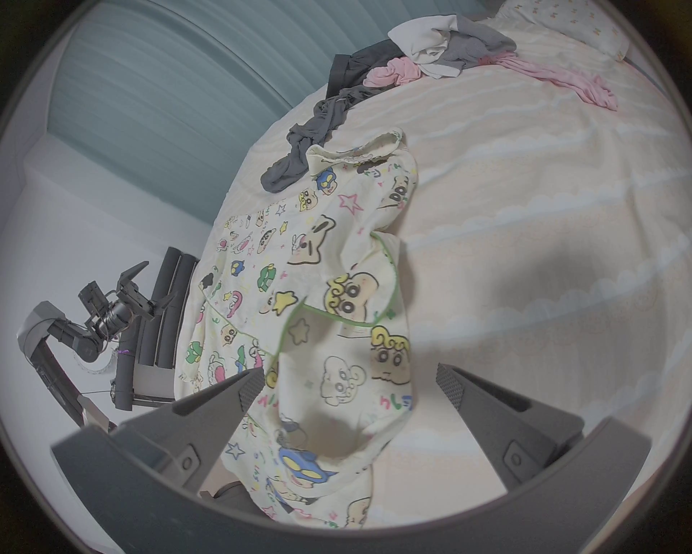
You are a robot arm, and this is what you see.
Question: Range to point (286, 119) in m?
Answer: 0.743

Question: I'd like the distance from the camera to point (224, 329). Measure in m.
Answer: 0.287

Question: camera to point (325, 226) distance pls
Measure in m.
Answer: 0.159

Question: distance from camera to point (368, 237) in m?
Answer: 0.151

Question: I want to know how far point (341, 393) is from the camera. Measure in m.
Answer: 0.131

